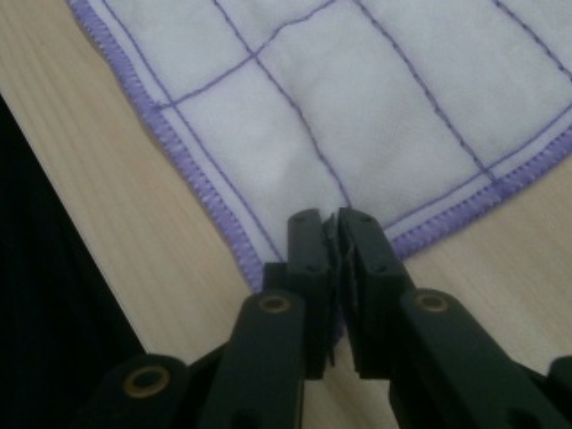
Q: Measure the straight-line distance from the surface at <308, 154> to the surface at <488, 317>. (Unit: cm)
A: Roughly 9.0 centimeters
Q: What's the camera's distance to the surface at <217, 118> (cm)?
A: Roughly 16.8 centimeters
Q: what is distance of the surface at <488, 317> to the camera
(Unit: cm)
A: Roughly 13.4 centimeters
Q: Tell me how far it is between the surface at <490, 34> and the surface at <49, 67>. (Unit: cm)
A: Roughly 19.9 centimeters
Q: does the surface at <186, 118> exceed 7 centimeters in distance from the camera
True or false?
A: True
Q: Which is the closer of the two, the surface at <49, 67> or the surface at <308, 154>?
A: The surface at <308, 154>
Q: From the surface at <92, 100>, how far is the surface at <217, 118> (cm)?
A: Roughly 6.1 centimeters
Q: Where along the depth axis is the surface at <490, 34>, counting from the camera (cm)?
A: Roughly 16.0 centimeters
